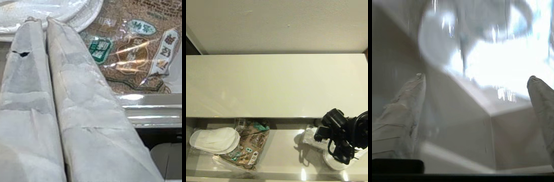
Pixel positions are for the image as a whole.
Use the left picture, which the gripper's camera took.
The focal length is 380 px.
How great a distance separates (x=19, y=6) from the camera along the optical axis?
0.453 m

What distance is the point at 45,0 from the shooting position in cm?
45.3

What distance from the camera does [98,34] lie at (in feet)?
1.618

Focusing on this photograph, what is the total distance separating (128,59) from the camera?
0.489 m
